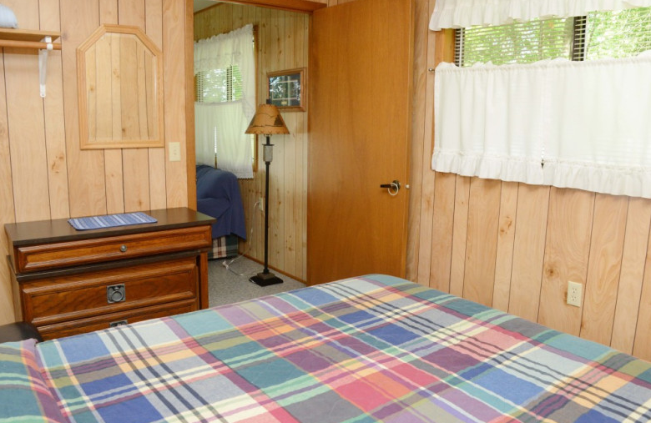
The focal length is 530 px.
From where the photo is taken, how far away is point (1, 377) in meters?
1.20

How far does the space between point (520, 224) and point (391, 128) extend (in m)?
0.96

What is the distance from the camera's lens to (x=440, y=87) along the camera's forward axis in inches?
125

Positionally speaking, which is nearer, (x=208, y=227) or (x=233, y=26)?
(x=208, y=227)

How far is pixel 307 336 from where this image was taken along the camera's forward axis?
64.0 inches

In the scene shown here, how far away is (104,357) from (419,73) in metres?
2.56

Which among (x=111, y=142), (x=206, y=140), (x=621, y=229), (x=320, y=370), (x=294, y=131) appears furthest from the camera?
(x=206, y=140)

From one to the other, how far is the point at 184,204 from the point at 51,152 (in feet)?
2.62

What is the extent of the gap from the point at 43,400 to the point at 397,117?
2544 millimetres

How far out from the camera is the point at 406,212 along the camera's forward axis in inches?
130

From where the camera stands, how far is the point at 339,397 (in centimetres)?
128

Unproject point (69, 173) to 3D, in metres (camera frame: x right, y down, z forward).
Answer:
(-1.38, -0.21, 2.86)

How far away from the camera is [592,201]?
8.39 feet

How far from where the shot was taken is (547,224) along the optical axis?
2.75 meters

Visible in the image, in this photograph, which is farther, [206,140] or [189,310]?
[206,140]

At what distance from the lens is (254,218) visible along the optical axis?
16.5ft

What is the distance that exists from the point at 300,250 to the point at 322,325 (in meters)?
2.71

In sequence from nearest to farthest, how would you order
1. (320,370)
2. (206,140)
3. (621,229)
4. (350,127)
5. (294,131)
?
1. (320,370)
2. (621,229)
3. (350,127)
4. (294,131)
5. (206,140)

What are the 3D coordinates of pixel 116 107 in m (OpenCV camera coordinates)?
(-1.17, -0.59, 2.97)

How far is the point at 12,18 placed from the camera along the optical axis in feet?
7.83

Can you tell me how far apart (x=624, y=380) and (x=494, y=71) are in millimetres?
1945

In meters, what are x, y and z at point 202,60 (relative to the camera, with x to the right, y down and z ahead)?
(-1.32, -1.62, 5.66)

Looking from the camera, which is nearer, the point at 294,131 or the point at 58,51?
the point at 58,51
